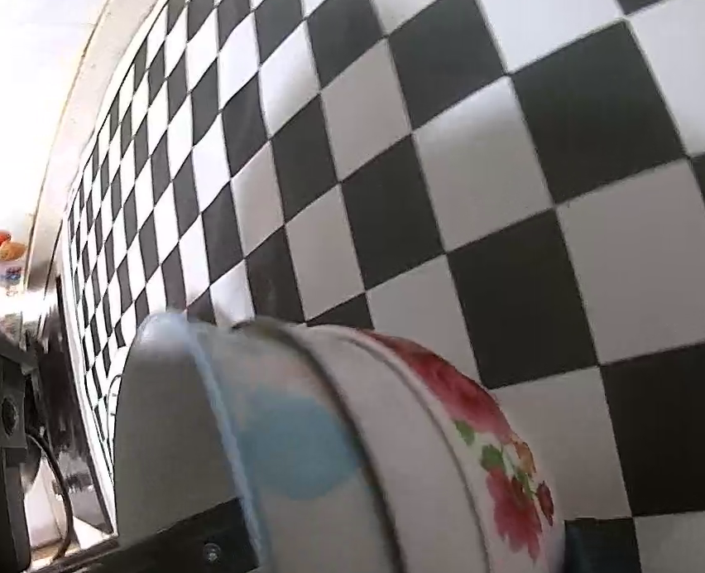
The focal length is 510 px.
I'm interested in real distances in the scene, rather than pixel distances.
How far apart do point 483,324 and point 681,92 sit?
8.2 centimetres

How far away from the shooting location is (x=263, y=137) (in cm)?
22.0

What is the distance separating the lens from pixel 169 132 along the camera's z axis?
0.31m

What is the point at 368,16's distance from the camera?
6.66 inches

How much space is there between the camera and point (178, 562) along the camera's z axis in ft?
0.35

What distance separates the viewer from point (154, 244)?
0.33m

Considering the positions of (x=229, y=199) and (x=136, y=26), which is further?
(x=136, y=26)

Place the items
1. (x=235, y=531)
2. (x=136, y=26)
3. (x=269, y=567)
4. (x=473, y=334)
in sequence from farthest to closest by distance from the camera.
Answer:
(x=136, y=26), (x=473, y=334), (x=235, y=531), (x=269, y=567)

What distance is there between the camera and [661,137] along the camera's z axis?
100 mm

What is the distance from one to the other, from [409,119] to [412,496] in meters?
0.12

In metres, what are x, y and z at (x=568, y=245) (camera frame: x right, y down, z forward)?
(0.053, -0.012, 0.119)

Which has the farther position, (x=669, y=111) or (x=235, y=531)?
(x=235, y=531)

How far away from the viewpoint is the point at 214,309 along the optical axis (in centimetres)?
26.3

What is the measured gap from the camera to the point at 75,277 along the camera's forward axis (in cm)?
57.0

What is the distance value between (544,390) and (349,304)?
78mm

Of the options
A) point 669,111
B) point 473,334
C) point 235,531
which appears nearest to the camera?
point 669,111

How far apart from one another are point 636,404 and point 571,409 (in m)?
0.02

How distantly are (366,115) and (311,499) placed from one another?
0.14 metres

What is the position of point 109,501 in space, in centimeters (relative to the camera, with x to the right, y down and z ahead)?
(-34.5, 26.1, 59.4)

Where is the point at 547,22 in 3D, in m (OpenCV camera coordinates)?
(0.047, -0.075, 0.120)

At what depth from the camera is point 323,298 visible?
7.57 inches

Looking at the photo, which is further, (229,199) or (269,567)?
(229,199)

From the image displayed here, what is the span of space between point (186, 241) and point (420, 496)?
0.796ft
